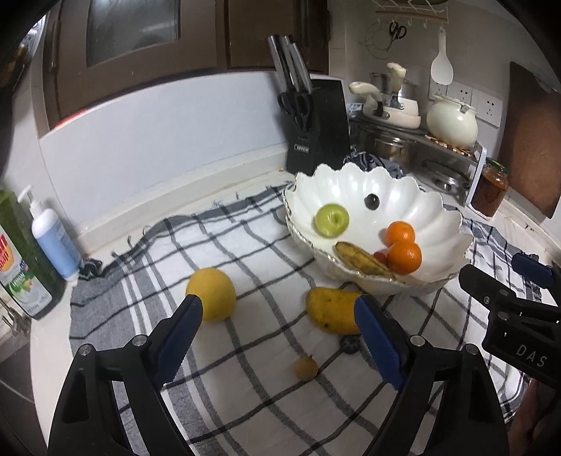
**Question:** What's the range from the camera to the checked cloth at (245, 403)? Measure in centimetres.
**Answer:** 15.3 centimetres

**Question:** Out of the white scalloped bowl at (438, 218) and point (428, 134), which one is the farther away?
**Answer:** point (428, 134)

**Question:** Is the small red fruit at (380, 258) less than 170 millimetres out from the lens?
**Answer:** no

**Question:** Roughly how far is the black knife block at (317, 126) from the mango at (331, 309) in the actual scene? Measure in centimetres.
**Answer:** 36.2 centimetres

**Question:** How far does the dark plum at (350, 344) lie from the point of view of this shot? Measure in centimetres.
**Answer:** 18.4 centimetres

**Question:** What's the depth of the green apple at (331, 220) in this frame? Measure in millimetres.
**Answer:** 288 millimetres

